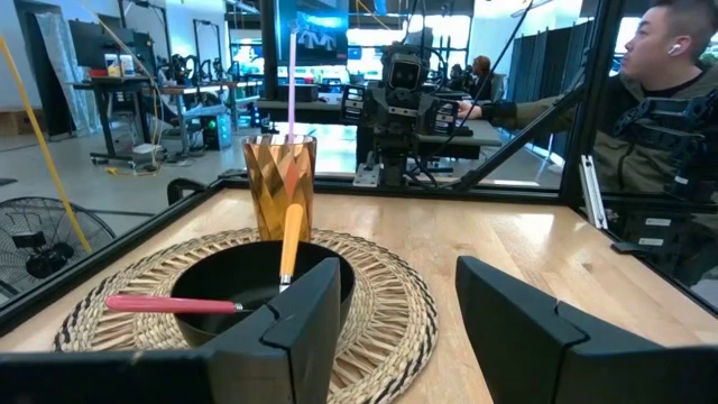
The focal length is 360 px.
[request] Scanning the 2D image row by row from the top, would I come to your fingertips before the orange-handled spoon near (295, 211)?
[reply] no
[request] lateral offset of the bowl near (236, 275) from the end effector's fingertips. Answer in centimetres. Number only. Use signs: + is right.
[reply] -14.3
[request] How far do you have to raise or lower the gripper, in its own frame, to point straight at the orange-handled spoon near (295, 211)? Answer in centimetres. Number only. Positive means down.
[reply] 9.2
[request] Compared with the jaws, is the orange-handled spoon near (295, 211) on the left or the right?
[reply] left
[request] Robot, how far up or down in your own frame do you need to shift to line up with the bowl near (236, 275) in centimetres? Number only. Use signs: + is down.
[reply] 14.2
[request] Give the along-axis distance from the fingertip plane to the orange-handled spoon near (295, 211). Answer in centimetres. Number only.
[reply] 29.3
